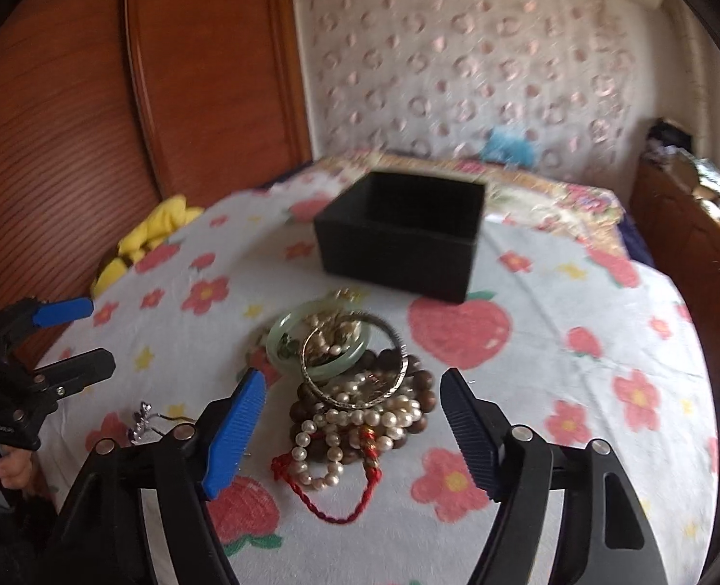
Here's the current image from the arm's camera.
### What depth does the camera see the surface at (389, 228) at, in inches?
8.0

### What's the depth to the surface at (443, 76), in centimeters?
150.1

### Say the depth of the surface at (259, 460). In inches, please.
5.6

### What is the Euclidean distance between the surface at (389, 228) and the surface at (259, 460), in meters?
0.171

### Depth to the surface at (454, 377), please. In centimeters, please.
10.2

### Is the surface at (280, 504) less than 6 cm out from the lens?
Nope.

